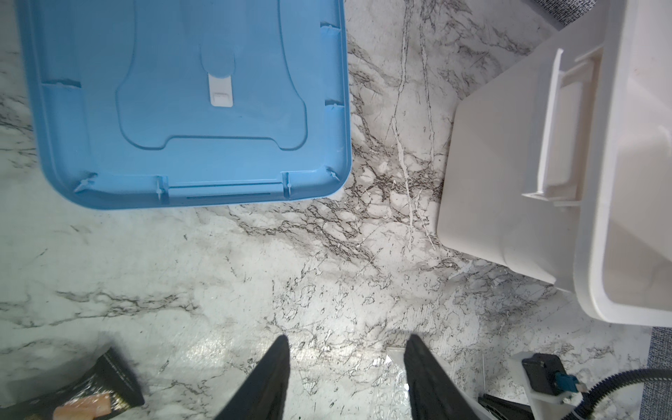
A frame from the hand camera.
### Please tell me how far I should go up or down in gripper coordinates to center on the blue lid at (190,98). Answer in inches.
The gripper should go 3.2 inches up.

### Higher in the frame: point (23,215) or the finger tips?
Point (23,215) is higher in the frame.

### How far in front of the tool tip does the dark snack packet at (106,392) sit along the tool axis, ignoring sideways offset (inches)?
1.9 inches from the fingertips.

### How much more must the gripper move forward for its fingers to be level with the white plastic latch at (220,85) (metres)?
About 0.184 metres, forward only.

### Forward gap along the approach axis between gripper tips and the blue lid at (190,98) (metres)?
0.172 metres along the approach axis.

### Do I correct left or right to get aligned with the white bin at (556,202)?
Right!

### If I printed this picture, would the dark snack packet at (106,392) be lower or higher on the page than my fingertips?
In the picture, the dark snack packet at (106,392) appears lower than the fingertips.

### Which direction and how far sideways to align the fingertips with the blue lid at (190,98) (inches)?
From here, 5.4 inches left.

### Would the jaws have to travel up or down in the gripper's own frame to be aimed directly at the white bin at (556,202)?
It's up in the gripper's frame.

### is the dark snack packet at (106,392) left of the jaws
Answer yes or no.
Yes

